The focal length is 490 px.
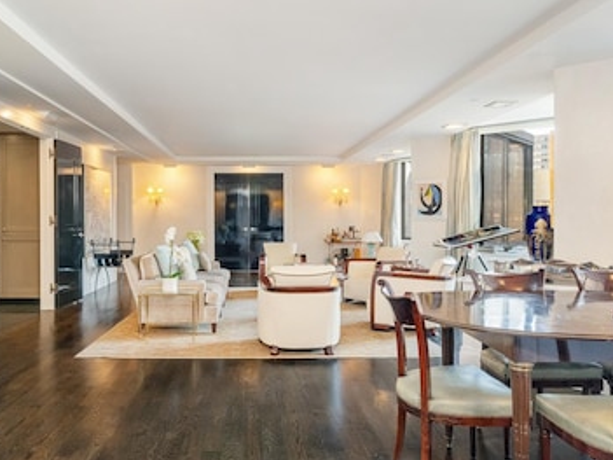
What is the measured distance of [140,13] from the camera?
3.41 metres

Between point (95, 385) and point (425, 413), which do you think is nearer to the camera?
point (425, 413)

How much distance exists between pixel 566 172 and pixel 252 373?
3325mm

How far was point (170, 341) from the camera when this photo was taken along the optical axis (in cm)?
509

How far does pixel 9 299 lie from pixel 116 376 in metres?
4.47

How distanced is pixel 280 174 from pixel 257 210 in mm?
1118

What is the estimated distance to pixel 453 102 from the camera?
232 inches

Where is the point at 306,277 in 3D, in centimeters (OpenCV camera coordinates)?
(-3, 46, 486)

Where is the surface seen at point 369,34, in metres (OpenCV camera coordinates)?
(0.48, -1.58, 4.02)

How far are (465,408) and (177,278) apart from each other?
3.79m

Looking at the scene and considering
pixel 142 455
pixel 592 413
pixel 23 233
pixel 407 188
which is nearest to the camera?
pixel 592 413

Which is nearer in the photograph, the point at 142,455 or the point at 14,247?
the point at 142,455

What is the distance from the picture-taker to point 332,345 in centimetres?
488

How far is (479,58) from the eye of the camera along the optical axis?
4.77 metres

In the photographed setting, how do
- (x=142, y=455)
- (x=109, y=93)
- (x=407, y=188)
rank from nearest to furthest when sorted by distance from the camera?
(x=142, y=455) < (x=109, y=93) < (x=407, y=188)

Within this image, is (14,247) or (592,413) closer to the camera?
(592,413)

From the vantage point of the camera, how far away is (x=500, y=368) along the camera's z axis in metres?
2.87

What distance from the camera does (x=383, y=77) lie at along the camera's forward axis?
536 cm

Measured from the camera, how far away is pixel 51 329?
5527 millimetres

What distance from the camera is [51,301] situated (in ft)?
21.8

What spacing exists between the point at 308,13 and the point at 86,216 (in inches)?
246

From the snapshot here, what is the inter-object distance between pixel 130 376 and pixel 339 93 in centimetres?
396

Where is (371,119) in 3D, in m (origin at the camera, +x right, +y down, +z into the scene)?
(0.94, -1.68, 7.62)
